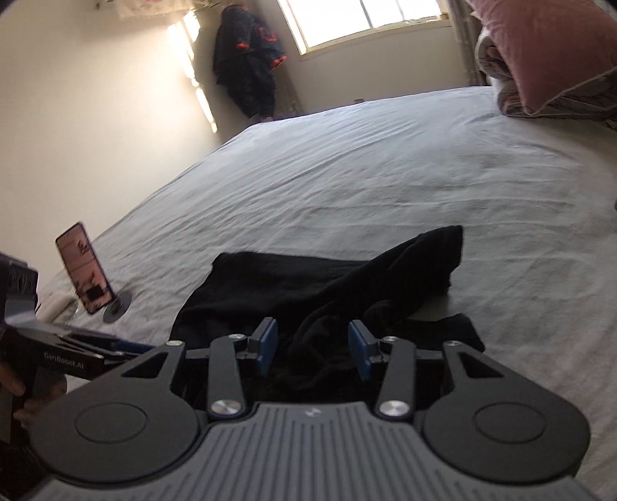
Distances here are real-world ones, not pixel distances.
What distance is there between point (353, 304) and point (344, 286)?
2.1 cm

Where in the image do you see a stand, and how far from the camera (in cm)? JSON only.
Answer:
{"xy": [118, 308], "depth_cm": 46.1}

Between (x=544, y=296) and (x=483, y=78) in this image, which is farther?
(x=483, y=78)

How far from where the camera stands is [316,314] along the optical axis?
0.802 feet

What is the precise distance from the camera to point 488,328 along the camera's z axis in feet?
0.669

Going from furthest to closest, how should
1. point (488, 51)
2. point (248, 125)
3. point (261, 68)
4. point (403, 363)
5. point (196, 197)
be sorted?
point (248, 125), point (261, 68), point (196, 197), point (488, 51), point (403, 363)

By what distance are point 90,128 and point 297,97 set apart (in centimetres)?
187.4

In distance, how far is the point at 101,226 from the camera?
1476 millimetres

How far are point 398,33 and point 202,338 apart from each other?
2.504m

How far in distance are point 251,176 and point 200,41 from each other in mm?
2255

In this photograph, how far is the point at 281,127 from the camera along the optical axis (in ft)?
4.751

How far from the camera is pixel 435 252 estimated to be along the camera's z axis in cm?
22.7

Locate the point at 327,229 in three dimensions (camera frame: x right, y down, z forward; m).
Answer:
(0.024, -0.040, 0.428)

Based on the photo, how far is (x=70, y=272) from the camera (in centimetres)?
39.4

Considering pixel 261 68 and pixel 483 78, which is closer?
pixel 483 78

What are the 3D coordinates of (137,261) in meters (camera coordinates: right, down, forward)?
(-0.424, 0.013, 0.611)

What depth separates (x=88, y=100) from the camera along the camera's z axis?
1240mm

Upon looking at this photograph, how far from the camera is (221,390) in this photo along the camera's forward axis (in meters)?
0.063

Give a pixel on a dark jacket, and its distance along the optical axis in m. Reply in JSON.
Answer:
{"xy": [247, 66], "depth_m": 1.996}
